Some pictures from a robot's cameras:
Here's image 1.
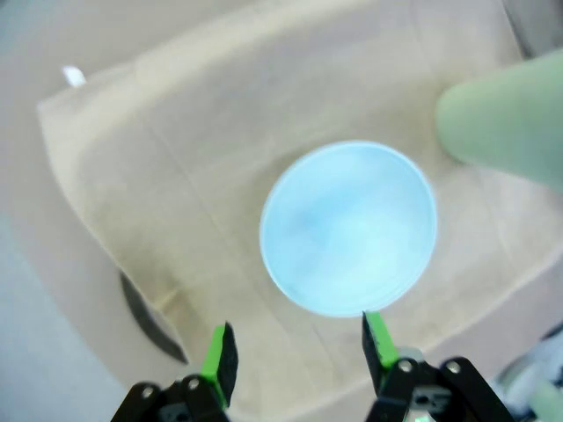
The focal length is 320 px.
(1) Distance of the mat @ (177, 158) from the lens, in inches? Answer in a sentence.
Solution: I'd say 8.3in.
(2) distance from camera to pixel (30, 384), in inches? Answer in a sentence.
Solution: The camera is 9.6in from pixel (30, 384).
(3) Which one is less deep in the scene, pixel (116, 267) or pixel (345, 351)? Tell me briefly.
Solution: Pixel (116, 267), by the look of it.
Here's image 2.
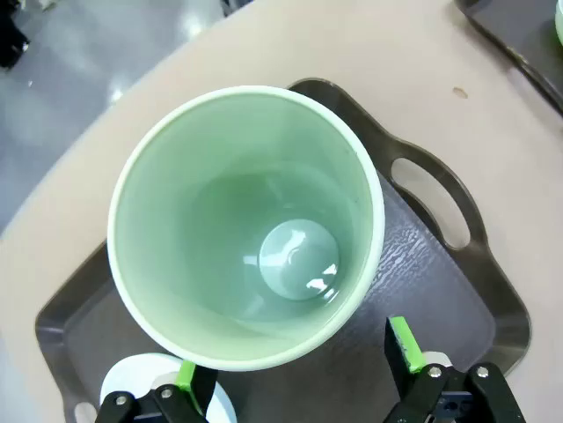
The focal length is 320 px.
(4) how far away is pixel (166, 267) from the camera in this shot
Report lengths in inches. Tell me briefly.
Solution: Somewhere near 4.3in.
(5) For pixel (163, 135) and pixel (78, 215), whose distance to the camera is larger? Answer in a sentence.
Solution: Pixel (78, 215) is further away.
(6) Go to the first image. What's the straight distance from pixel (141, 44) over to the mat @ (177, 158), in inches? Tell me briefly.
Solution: Looks like 3.6in.
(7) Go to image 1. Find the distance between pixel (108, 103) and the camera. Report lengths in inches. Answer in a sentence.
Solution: The camera is 7.7in from pixel (108, 103).
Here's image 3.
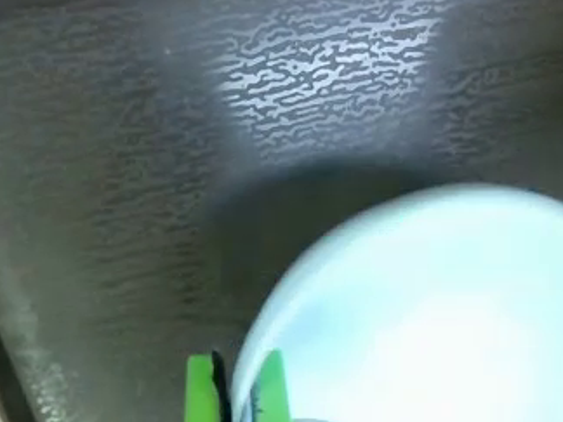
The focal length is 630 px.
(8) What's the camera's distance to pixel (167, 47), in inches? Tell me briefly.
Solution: Approximately 6.2in.
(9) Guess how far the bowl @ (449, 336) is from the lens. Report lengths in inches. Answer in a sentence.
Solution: The camera is 7.0in from the bowl @ (449, 336).
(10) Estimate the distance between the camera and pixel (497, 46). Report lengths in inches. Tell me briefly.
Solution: Roughly 7.4in from the viewpoint.
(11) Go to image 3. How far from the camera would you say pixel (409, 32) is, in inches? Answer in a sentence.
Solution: I'd say 6.9in.
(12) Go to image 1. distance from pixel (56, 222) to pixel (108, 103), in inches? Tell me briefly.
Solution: Just about 4.1in.
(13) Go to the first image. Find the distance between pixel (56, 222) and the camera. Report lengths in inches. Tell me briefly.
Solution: 8.4in, roughly.
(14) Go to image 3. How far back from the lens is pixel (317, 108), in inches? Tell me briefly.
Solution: About 6.9in.
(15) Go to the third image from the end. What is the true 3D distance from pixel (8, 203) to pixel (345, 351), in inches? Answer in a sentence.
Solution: My estimate is 12.7in.
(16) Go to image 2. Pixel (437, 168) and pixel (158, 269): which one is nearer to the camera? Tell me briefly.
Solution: Closer: pixel (158, 269)
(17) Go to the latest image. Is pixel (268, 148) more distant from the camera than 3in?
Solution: Yes.
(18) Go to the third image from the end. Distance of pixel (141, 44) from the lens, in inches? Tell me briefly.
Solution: 7.6in, roughly.
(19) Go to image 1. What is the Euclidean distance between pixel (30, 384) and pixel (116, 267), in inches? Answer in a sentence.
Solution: It comes to 8.2in.
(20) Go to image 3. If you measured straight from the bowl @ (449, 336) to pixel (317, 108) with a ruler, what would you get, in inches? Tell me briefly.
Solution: Looks like 3.0in.
